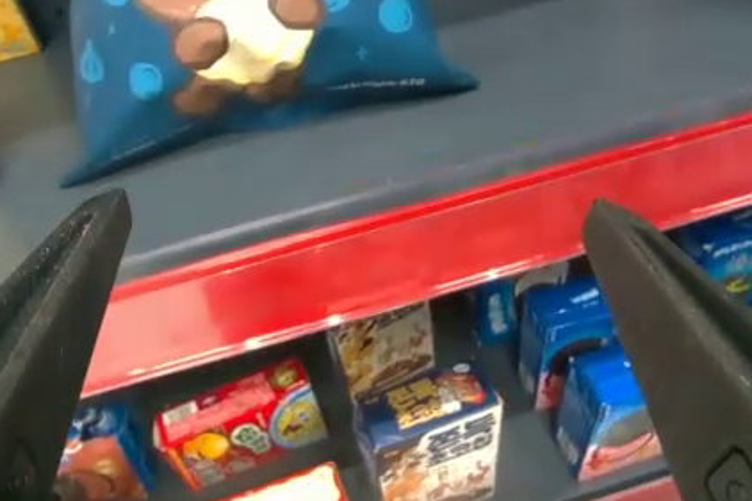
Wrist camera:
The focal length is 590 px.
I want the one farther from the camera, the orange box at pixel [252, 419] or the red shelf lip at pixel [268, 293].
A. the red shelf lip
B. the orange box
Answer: B. the orange box
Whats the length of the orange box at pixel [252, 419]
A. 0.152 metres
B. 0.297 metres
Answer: A. 0.152 metres
